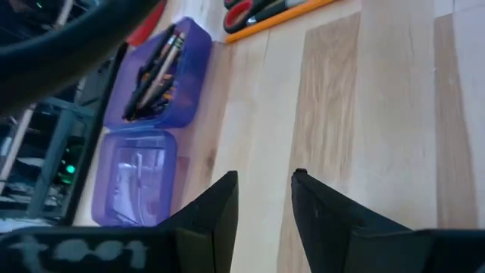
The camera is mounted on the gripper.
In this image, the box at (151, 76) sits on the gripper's left.
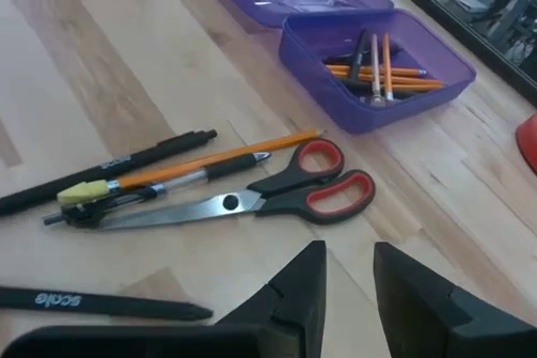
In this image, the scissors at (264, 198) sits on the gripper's left.
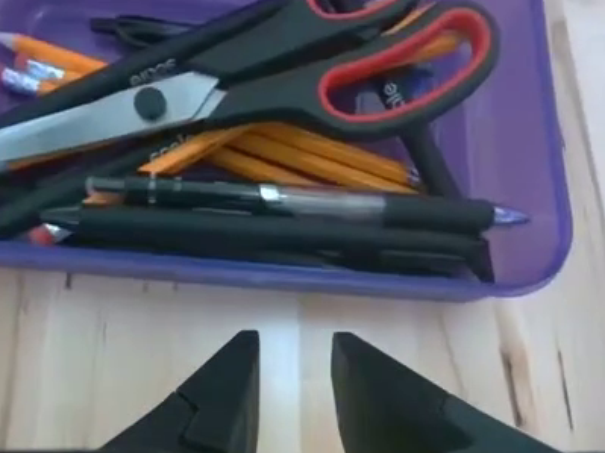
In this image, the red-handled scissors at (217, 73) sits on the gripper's left.
